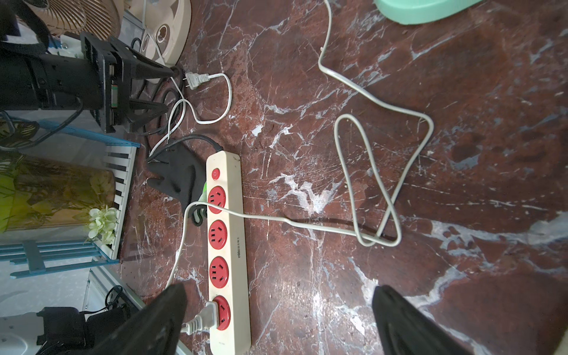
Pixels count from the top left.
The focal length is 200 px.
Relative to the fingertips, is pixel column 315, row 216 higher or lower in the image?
higher
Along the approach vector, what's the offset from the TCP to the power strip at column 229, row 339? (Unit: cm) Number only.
7.1
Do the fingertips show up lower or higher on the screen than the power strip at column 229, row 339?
higher
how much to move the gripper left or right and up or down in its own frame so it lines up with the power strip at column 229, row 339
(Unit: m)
left: 0.058; down: 0.180
